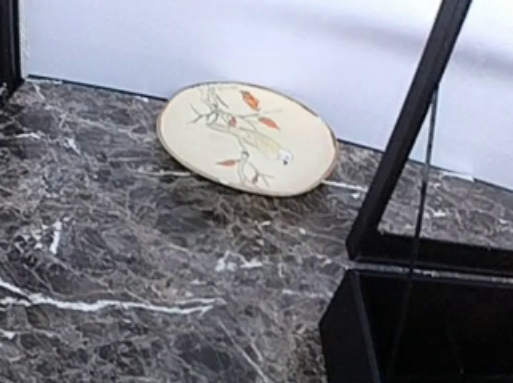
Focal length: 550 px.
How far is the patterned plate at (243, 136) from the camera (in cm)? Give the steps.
True span ~ 19.4 cm
Edges: (163, 109), (333, 165)
Apparent span = sqrt((333 - 163)**2 + (165 - 109)**2) = 179 px
Depth = focal length * true span / apparent span = 550 * 19.4 / 179 = 59.6 cm
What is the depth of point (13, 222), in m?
0.482
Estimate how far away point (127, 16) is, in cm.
60.2
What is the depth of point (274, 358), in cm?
42.9
